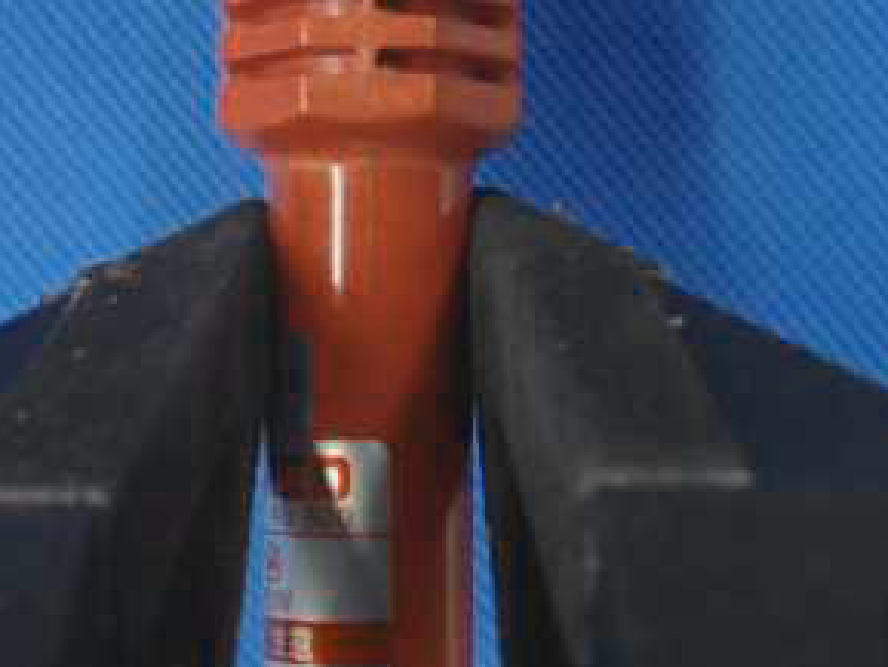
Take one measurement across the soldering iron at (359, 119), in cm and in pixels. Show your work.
Real size ≈ 2.3 cm
Edges: (219, 119), (517, 119)
Size in the image = 517 - 219 = 298 px
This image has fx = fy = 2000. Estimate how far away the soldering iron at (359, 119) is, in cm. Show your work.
Distance from the camera = focal length * real size / size in the image = 2000 * 2.3 / 298 = 15.4 cm
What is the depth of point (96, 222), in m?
0.18
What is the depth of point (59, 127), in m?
0.18
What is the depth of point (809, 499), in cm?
8.6
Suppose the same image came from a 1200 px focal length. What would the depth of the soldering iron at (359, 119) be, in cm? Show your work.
Distance from the camera = focal length * real size / size in the image = 1200 * 2.3 / 298 = 9.3 cm
